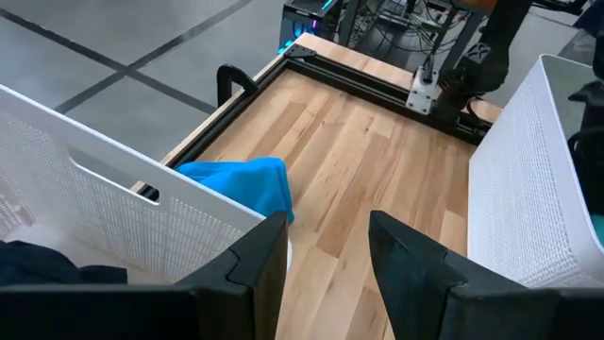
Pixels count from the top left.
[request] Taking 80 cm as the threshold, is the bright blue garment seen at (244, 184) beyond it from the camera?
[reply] no
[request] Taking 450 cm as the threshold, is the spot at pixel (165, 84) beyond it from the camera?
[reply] no
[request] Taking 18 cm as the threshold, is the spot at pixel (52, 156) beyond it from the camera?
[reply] yes
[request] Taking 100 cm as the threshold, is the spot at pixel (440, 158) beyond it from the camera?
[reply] no
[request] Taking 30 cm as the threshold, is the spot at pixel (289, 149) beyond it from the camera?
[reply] yes
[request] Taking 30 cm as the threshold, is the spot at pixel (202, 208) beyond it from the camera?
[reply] no
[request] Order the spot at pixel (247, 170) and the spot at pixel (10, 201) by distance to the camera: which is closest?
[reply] The spot at pixel (10, 201) is nearer.
